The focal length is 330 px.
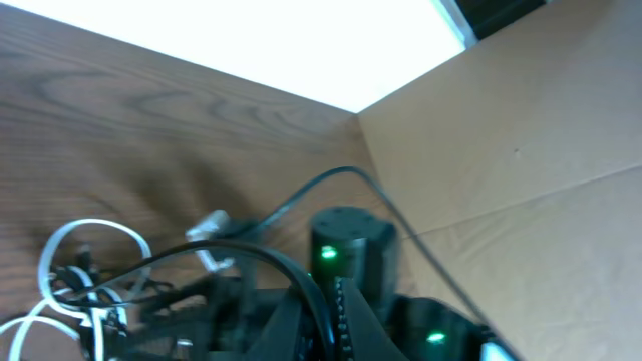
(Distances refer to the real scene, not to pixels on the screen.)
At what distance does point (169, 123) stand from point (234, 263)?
1.060 ft

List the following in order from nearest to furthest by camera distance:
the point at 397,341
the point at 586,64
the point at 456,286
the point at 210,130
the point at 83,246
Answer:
1. the point at 397,341
2. the point at 83,246
3. the point at 210,130
4. the point at 586,64
5. the point at 456,286

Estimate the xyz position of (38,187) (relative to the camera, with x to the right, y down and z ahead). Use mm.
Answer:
(-298, 6, 337)

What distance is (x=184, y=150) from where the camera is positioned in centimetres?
49.1

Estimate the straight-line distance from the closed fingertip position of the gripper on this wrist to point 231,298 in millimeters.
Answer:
200

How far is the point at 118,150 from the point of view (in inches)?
16.34

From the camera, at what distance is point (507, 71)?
794mm

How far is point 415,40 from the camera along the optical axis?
74.3cm

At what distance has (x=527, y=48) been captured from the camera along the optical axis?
2.525ft

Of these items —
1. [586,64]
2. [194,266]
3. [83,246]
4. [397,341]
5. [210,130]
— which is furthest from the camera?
[586,64]

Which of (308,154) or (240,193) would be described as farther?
(308,154)

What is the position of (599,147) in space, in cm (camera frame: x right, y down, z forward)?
(59.9, -7.2, 70.0)

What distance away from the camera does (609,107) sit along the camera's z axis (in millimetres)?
688

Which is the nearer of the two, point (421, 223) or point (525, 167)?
point (525, 167)

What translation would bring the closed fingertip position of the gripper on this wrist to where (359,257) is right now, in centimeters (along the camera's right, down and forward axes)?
(2.7, 2.2, 14.3)

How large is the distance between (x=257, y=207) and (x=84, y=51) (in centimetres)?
32.7

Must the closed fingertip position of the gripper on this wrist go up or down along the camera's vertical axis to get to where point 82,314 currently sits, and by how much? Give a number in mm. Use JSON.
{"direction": "down", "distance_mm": 99}

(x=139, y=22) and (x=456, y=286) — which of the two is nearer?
(x=139, y=22)

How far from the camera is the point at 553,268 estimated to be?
2.464 ft

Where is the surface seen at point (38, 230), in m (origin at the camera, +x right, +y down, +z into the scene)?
(-0.287, 0.049, 0.324)

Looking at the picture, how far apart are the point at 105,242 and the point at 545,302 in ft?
2.92

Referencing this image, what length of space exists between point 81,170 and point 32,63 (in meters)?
0.14

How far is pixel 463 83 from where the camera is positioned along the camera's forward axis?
0.85 m

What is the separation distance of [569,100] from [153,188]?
33.64 inches

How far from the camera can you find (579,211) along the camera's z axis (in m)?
0.72

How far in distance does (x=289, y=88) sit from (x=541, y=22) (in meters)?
0.61

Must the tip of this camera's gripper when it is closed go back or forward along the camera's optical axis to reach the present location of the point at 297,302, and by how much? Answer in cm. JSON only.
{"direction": "back", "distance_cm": 1.9}
